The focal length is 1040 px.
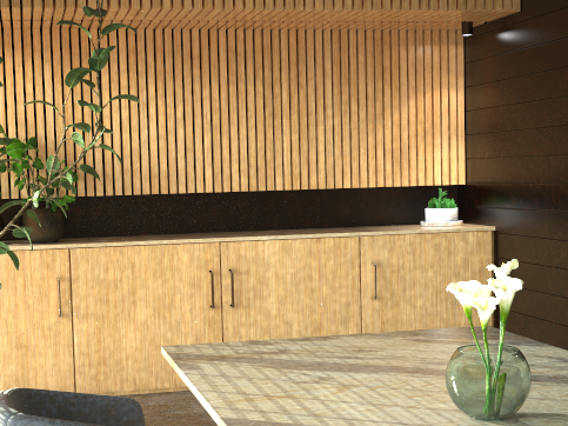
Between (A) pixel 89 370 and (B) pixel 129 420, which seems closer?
(B) pixel 129 420

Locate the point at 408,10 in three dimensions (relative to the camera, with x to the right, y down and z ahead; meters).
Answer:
(0.99, -1.62, 8.44)

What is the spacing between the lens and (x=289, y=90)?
944 cm

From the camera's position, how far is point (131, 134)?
9.11m

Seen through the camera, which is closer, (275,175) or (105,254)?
(105,254)

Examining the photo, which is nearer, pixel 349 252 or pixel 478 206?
pixel 349 252

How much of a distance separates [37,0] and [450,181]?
4.17m

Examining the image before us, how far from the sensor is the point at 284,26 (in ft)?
30.0

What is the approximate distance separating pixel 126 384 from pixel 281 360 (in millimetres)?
3965

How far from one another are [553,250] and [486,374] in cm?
497

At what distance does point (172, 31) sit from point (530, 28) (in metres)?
3.09

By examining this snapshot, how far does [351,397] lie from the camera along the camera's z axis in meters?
4.02

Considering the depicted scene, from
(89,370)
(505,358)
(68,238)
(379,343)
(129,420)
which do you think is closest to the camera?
(505,358)

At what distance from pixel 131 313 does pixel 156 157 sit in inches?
57.3

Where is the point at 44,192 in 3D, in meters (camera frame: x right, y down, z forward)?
(-1.98, -0.17, 8.58)

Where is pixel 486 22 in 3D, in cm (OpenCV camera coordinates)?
(178, -167, 933)

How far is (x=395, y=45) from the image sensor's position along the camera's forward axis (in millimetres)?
9624

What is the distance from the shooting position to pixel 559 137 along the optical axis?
812cm

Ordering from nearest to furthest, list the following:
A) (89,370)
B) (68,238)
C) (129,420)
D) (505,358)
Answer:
(505,358)
(129,420)
(89,370)
(68,238)

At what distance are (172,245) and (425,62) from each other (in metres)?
2.98

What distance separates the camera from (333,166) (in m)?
9.73

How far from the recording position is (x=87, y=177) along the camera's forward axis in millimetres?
8984

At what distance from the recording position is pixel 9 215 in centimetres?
903
